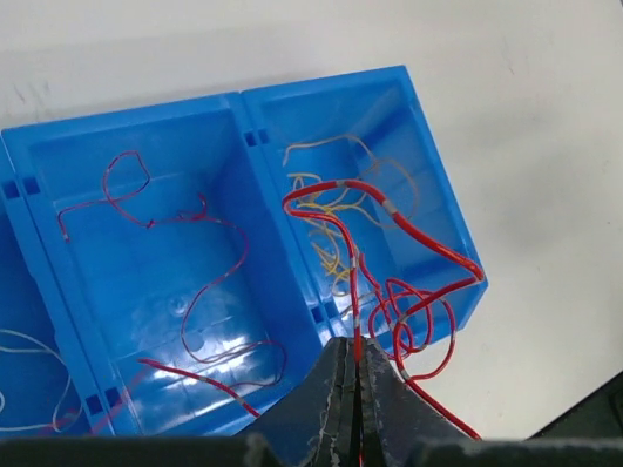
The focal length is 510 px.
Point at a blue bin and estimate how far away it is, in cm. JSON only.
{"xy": [137, 255], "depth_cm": 41.9}
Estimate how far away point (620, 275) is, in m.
0.685
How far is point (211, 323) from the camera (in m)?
0.437
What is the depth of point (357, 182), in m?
0.486
